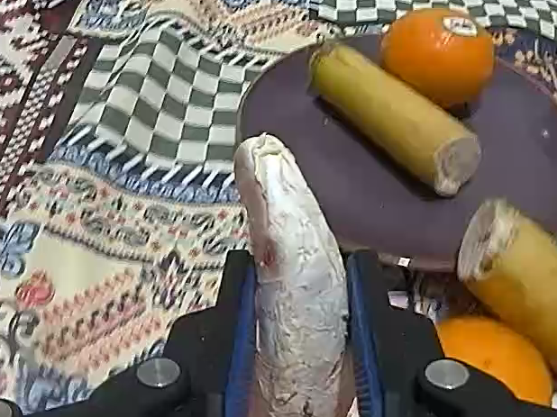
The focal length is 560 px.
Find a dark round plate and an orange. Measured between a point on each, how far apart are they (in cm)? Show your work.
Dark round plate: at (377, 207), depth ≈ 26.2 cm
Orange: at (442, 52), depth ≈ 29.7 cm
Difference across the image ≈ 8.9 cm
Depth difference = 29.7 - 26.2 = 3.5 cm
Distance = √(difference across the image² + depth difference²) = √(8.9² + 3.5²) = 9.6 cm
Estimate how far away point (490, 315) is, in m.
0.223
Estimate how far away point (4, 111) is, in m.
0.263
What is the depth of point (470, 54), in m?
0.299
